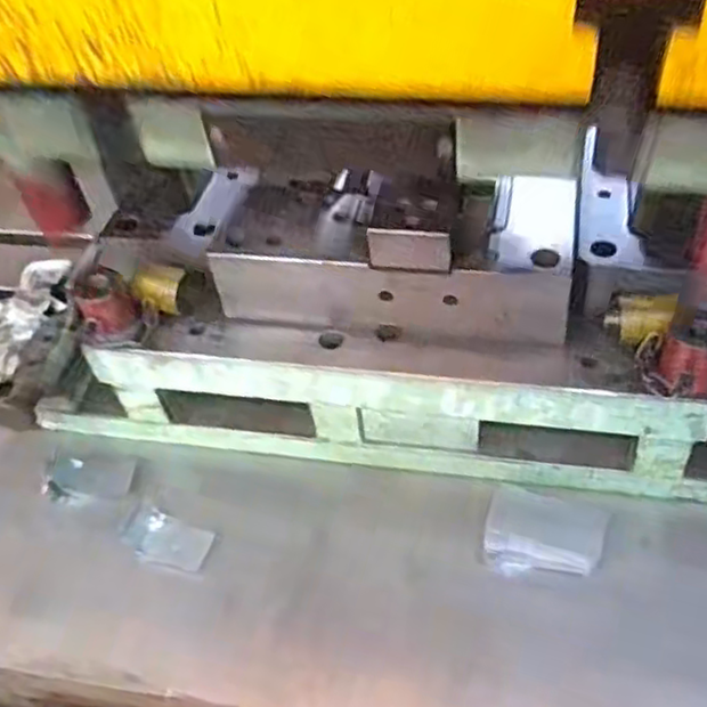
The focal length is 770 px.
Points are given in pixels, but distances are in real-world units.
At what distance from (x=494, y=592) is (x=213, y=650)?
0.746ft

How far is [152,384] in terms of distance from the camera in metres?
0.693

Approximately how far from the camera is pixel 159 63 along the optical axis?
0.299 m

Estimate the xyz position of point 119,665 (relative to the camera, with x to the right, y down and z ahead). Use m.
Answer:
(-0.187, 0.250, 0.626)

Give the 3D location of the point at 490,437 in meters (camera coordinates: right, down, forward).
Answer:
(0.118, 0.072, 0.656)

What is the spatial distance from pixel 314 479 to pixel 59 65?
0.421m

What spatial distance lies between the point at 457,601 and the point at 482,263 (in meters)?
0.271

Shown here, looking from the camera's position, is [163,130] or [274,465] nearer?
[163,130]

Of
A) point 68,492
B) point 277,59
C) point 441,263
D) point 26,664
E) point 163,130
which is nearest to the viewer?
point 277,59

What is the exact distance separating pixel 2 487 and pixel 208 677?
0.272 metres

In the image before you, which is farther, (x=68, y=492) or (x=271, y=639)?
(x=68, y=492)

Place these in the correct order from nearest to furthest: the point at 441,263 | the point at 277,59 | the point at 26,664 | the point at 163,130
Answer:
the point at 277,59, the point at 163,130, the point at 441,263, the point at 26,664

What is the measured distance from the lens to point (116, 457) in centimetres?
72.9

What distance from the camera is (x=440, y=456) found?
0.674m

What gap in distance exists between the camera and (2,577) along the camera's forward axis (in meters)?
0.679

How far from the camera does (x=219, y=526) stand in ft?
2.194

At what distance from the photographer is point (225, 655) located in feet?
1.998

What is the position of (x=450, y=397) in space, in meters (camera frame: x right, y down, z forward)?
(0.078, 0.035, 0.611)

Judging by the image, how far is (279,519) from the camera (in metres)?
0.652

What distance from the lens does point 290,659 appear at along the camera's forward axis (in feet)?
1.971

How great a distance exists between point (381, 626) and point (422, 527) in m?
0.086

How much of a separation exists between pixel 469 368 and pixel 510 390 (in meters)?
0.040

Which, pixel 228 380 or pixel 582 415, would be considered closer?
pixel 582 415
